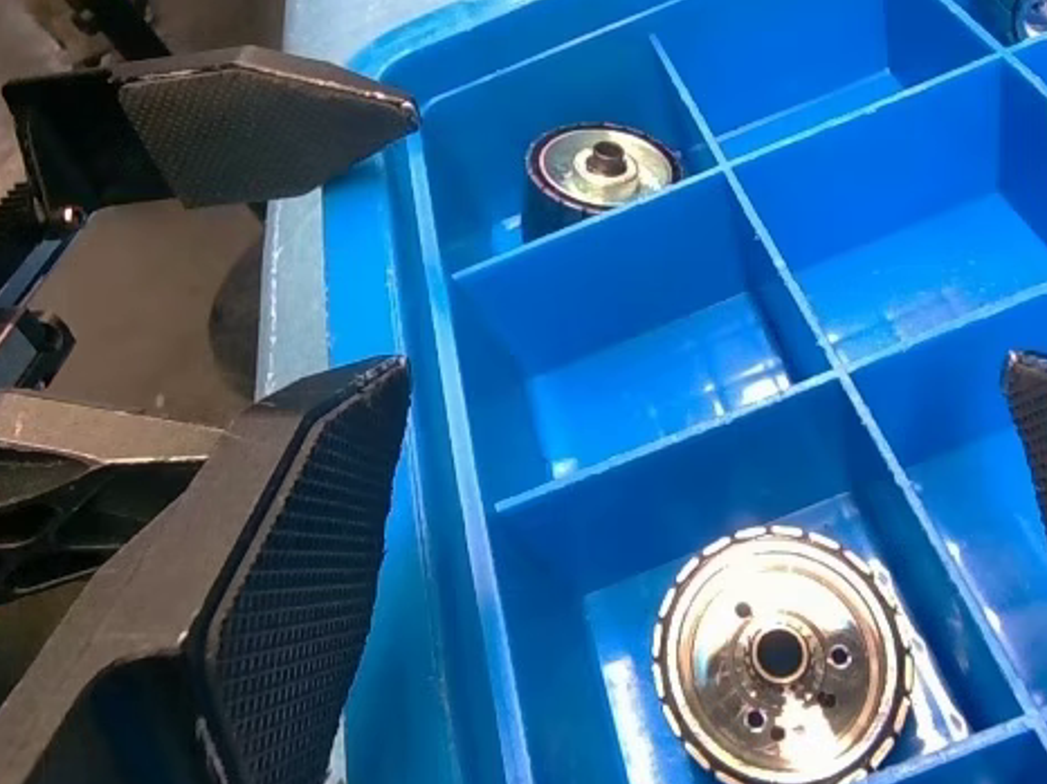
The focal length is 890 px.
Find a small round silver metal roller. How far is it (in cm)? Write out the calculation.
Location: (785, 675)
Endpoints: (666, 712), (899, 612)
Span in the image = √((899 - 666)² + (712 - 612)²) = 254 px
Physical span ≈ 3.7 cm
Distance = focal length × physical span / span in the image = 890 × 3.7 / 254 = 13.0 cm
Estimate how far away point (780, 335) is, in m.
0.169
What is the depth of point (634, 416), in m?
0.178
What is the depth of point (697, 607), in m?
0.134
